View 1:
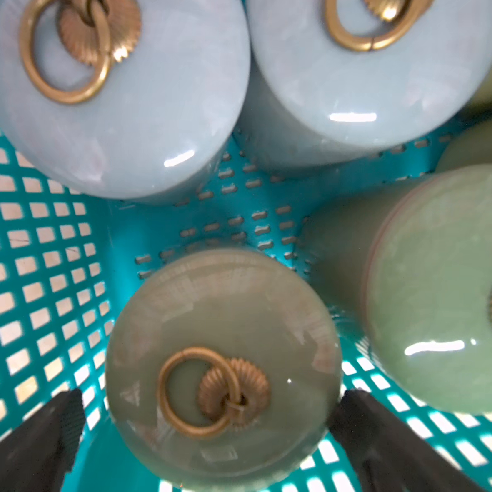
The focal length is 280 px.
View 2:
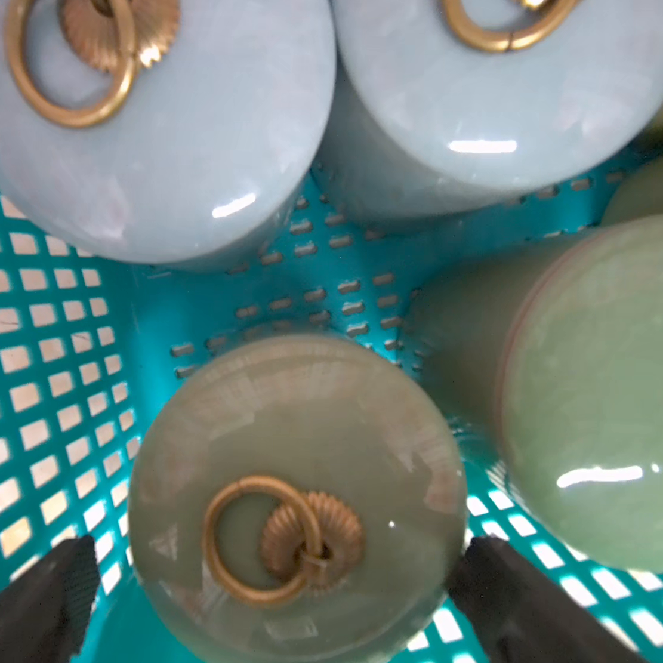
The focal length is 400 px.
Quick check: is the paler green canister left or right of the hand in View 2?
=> Right.
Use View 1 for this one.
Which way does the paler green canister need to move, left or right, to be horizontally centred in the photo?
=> Left.
